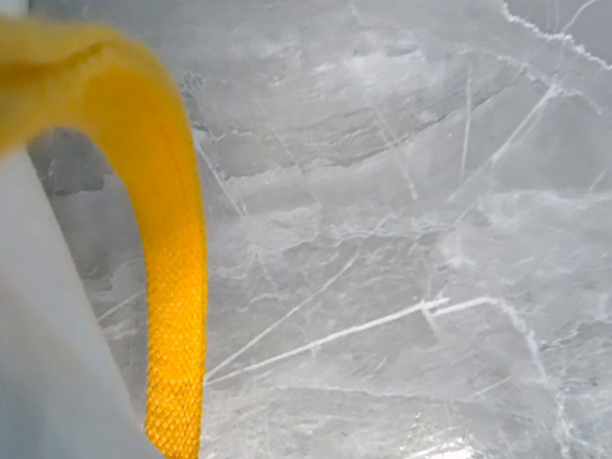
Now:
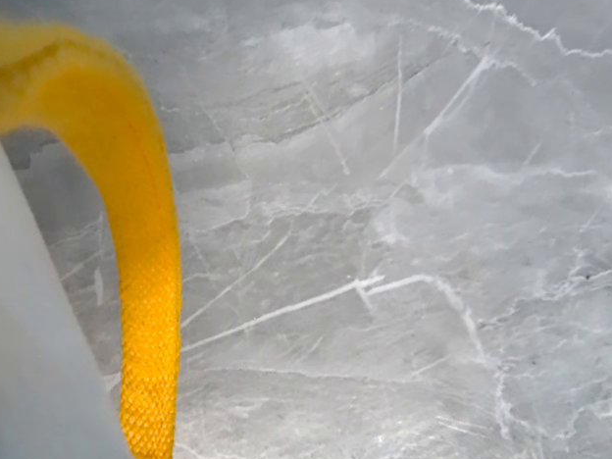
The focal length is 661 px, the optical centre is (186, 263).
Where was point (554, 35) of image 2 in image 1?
out of view
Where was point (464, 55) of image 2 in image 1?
[532, 83]
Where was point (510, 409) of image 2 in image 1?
[570, 429]
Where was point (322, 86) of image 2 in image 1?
[391, 112]
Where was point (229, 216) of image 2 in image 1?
[298, 238]
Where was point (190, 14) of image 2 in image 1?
[264, 40]
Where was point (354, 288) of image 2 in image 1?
[420, 310]
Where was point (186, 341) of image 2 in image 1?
[253, 359]
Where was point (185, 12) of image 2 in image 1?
[259, 38]
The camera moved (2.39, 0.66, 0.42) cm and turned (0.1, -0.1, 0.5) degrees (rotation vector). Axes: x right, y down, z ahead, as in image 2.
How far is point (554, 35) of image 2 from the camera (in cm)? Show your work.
Match in image 1: out of view, so can't triangulate
Estimated depth: about 20.8 cm
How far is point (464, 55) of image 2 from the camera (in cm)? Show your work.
Match in image 1: (532, 83)
Lens distortion: small, but non-square pixels can throw off triangulation
Estimated depth: about 21.0 cm
